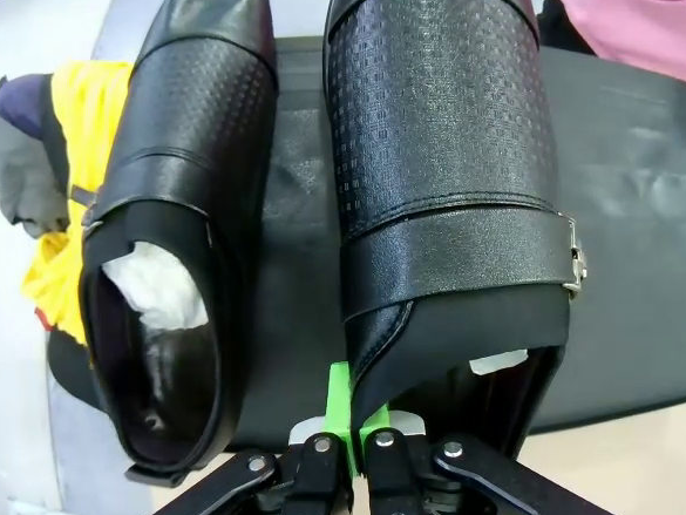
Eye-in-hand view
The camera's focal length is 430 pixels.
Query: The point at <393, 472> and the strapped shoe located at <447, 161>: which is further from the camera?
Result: strapped shoe located at <447, 161>
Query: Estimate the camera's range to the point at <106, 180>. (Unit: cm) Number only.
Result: 16.2
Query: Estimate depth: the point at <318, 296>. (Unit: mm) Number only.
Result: 243
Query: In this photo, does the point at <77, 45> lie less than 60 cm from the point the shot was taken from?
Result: Nope.
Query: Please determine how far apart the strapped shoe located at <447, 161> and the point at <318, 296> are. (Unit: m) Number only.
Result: 0.147
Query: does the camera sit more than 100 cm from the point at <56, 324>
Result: Nope.
